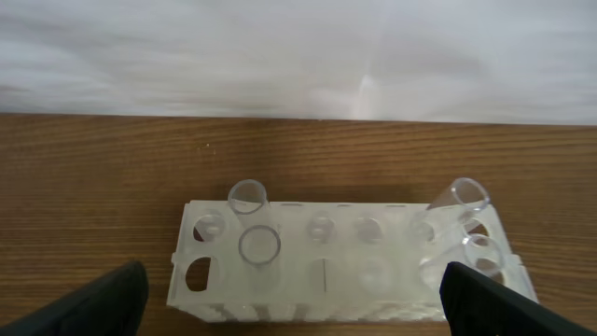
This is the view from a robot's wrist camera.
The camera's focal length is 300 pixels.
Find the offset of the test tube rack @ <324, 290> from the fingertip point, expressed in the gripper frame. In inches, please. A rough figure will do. 1 right; 2 down; 2 forward
